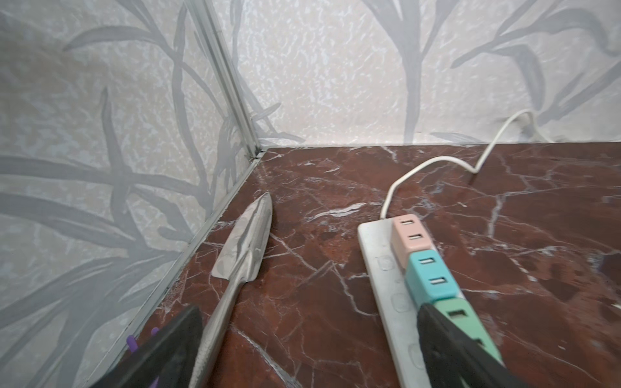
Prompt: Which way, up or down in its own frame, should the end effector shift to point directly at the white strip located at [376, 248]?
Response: down

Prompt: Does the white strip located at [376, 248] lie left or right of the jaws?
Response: right

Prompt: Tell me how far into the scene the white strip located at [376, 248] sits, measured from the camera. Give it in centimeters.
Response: 26.1 centimetres

